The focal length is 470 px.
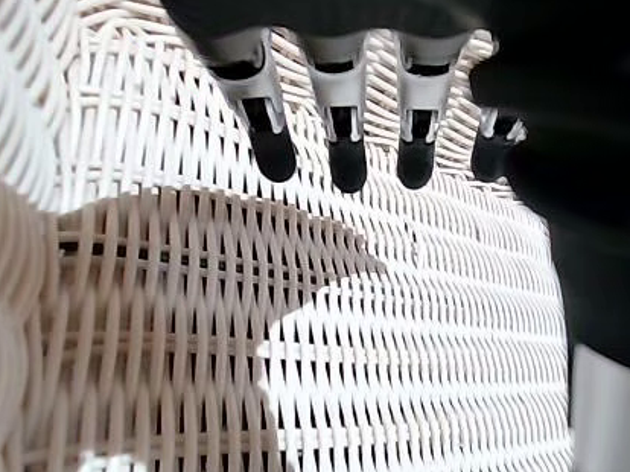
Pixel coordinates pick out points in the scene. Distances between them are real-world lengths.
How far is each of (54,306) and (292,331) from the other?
0.236 ft

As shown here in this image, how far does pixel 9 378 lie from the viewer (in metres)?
0.107

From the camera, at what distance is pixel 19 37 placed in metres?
0.137

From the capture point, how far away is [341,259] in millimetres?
198

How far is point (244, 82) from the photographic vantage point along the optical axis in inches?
4.61

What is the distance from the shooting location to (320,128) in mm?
235

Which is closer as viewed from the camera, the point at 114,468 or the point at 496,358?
the point at 114,468

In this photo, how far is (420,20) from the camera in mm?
73

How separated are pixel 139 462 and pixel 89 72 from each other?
0.131m

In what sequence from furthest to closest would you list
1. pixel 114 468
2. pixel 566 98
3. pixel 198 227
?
pixel 198 227 > pixel 114 468 > pixel 566 98

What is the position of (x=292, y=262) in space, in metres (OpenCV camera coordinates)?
(-0.008, 0.010, 0.183)

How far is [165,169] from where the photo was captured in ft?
0.577

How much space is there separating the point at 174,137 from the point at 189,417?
4.03 inches

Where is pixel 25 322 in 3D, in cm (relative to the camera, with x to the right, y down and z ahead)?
(-7.0, 2.2, 12.1)

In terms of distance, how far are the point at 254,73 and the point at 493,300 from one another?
0.569 feet

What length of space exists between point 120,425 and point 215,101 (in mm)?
131

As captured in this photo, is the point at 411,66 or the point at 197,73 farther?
the point at 197,73

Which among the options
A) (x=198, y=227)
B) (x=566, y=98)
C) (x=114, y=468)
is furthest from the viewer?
(x=198, y=227)

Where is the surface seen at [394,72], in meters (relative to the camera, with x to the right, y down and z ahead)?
(0.038, -0.075, 0.235)

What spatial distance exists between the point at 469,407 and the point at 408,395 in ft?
0.110

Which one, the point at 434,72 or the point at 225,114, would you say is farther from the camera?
the point at 225,114

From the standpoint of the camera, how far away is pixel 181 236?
0.541ft

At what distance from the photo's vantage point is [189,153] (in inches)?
7.32
